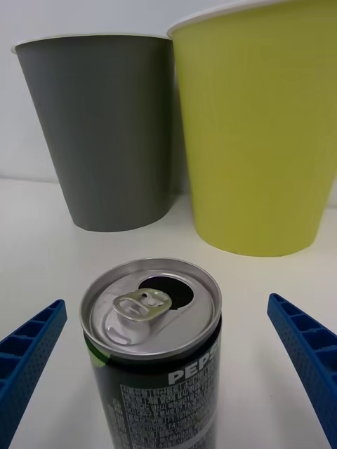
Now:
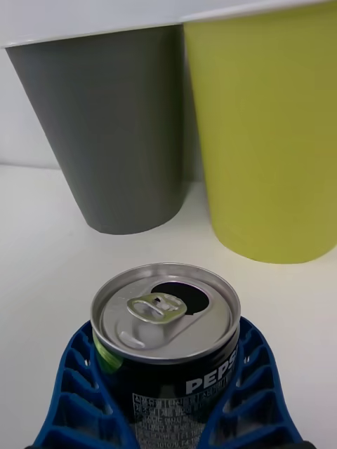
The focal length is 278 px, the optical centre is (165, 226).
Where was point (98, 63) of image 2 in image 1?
[96, 62]
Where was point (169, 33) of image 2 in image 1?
[160, 44]
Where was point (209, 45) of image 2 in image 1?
[193, 45]
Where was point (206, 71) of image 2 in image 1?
[191, 69]
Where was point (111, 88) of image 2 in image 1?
[106, 85]
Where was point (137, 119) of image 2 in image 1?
[129, 117]
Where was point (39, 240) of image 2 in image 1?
[25, 236]
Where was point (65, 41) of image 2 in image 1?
[68, 41]
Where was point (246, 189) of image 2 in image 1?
[226, 178]
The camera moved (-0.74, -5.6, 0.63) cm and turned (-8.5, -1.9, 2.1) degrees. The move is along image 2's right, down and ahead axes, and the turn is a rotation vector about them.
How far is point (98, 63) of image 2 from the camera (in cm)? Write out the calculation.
In image 1: (96, 62)
Lens distortion: small
Corrected for the turn = (96, 62) rotated by (8.5, 1.9, -2.1) degrees = (92, 5)
Disparity in y = 5 - 63 = -58 px
Pixels from centre = 5 - 226 = -221 px
Depth = (focal length * move down - pixels from centre * move ahead) / disparity = (278 * (-5.6) - (-221) * 0.63) / (-58) = (-1556.8 - (-139.23)) / (-58) = -1417.57 / (-58) = 24.4 cm
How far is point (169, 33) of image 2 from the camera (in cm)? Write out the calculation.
In image 1: (160, 44)
Lens distortion: too large to triangulate
Estimated depth: about 25.5 cm
